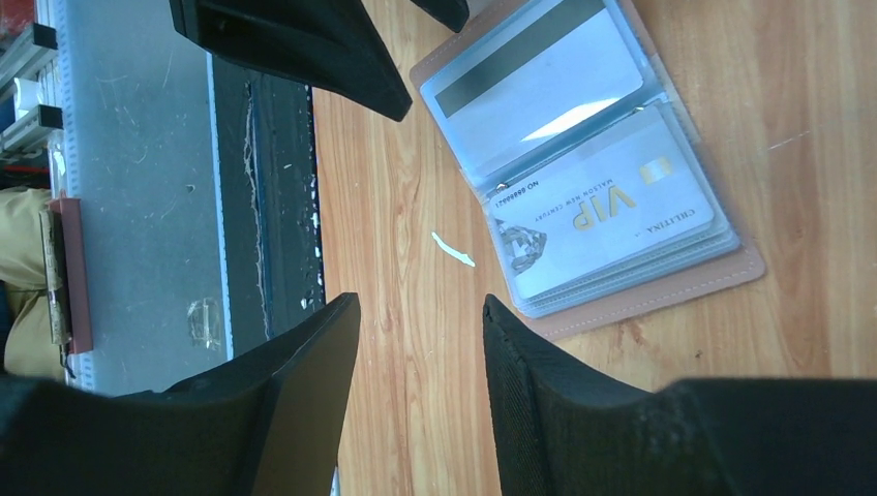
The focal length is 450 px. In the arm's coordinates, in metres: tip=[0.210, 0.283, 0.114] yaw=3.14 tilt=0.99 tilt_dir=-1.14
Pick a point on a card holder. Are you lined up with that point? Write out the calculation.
Card holder: pixel (537, 83)
Where the gripper would land if it went straight down: (510, 285)
Error right in the image ≈ 0.016 m
Error up in the image ≈ 0.093 m
Image right, in the arm's axes = (cos(yaw), sin(yaw)) = (cos(3.14), sin(3.14)) = (-1.000, 0.002)
Image up, in the arm's axes = (-sin(yaw), cos(yaw)) = (-0.002, -1.000)
Move = error right × image right + error up × image up = 0.016 × (-1.000, 0.002) + 0.093 × (-0.002, -1.000) = (-0.016, -0.093) m
Target = tip + move = (0.210, 0.283) + (-0.016, -0.093) = (0.194, 0.190) m
Length of the move = √((-0.016)² + (-0.093)²) = 0.094 m
Lined up (within 0.02 m)? 0.094 ≥ 0.02, so no
